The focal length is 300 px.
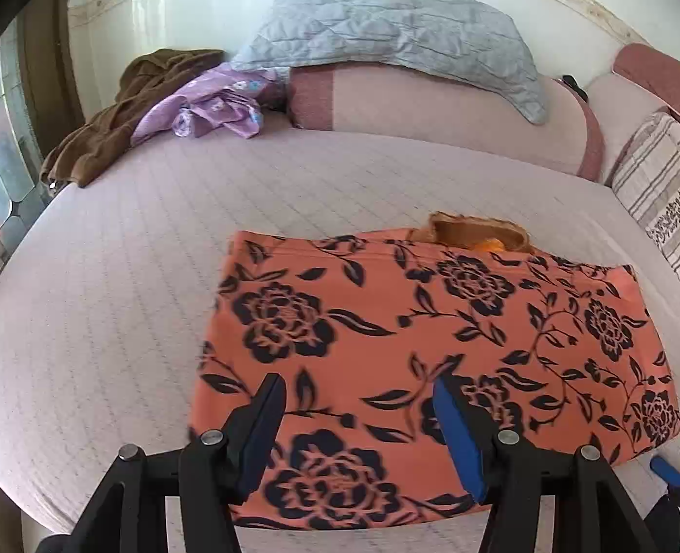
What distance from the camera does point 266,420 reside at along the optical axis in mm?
88

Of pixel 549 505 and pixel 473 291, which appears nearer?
pixel 549 505

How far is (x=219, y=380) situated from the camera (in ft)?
0.574

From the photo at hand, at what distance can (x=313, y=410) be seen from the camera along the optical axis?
17.1 centimetres

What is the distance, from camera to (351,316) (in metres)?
0.223

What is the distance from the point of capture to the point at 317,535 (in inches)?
4.88

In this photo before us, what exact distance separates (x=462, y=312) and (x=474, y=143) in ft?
1.635

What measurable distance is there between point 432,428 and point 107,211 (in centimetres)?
50.1

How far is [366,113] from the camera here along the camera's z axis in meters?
0.551

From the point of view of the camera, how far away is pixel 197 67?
23.56 inches

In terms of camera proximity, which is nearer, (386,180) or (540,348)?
(540,348)

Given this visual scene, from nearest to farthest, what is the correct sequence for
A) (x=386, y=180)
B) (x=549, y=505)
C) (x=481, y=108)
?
(x=549, y=505), (x=386, y=180), (x=481, y=108)

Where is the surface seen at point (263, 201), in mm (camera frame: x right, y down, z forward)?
(-94, -92, 355)

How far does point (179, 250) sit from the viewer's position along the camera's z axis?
0.289 meters

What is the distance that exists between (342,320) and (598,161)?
0.800m

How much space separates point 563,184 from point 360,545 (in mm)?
683

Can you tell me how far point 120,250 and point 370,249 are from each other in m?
0.292

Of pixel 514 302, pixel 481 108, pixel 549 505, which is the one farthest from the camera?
pixel 481 108

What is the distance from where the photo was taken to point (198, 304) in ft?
0.787

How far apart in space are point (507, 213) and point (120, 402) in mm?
480

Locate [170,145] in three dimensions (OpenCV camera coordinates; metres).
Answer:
(-0.341, -0.266, 0.492)

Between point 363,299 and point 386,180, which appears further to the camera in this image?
point 386,180

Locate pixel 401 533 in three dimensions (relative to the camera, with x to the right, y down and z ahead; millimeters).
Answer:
(33, 149, 125)
